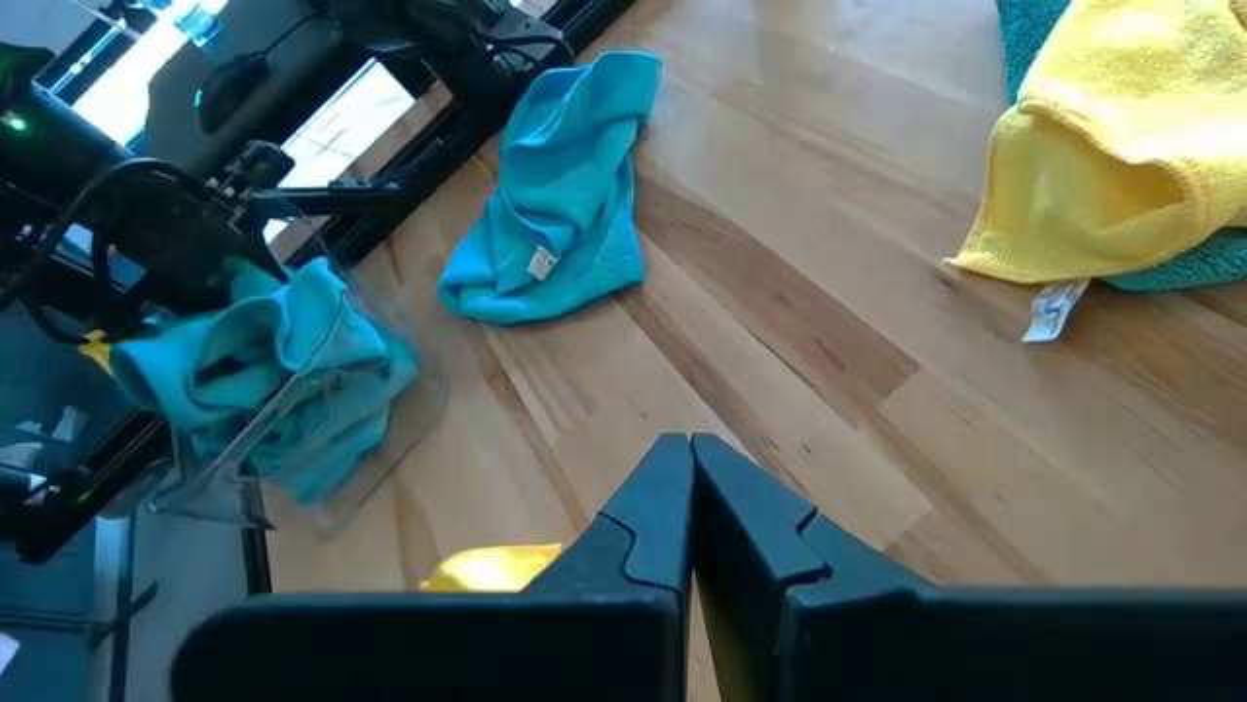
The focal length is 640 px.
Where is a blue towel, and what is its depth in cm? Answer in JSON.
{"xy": [548, 254], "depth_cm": 44.1}
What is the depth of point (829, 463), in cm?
29.5
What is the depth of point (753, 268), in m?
0.372
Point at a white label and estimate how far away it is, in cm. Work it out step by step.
Location: (1055, 303)
Opposite edges: (1032, 342), (1066, 283)
Size in the image = sqrt((1066 - 1032)^2 + (342 - 283)^2) = 68 px
Real size ≈ 2.9 cm
Depth = focal length * real size / size in the image = 640 * 2.9 / 68 = 27.3 cm
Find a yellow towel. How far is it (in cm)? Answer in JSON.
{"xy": [1115, 188], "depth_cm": 25.0}
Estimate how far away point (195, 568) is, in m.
1.936
